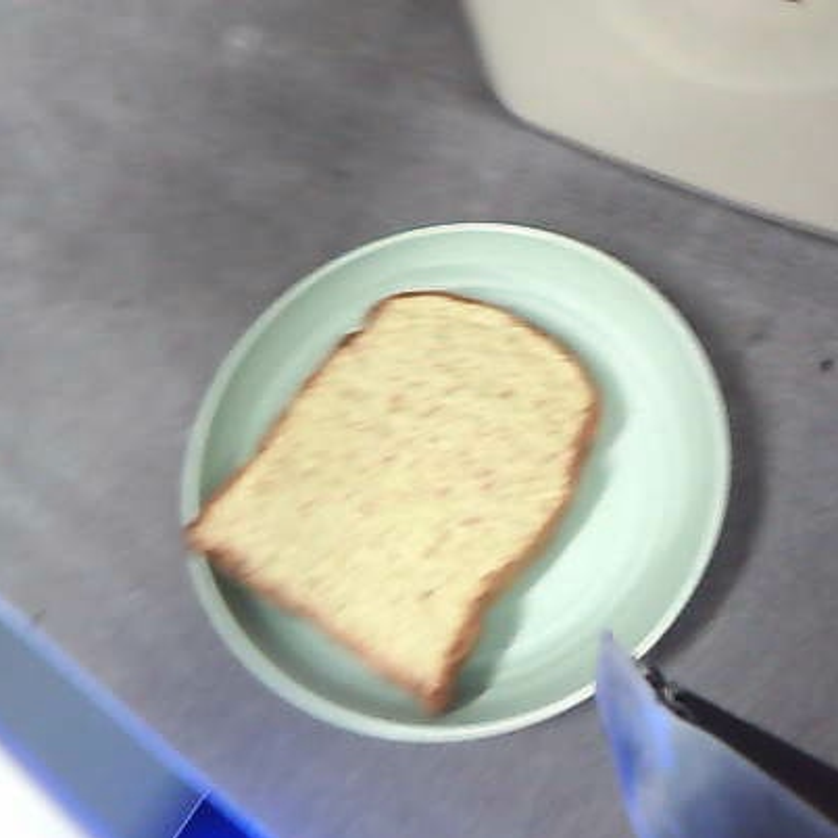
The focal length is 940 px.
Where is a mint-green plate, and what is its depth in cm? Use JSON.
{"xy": [624, 563], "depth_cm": 32.5}
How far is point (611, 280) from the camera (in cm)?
33.5
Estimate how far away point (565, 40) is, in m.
0.311
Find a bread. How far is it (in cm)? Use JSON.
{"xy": [415, 470], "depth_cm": 34.1}
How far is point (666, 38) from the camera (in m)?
0.280
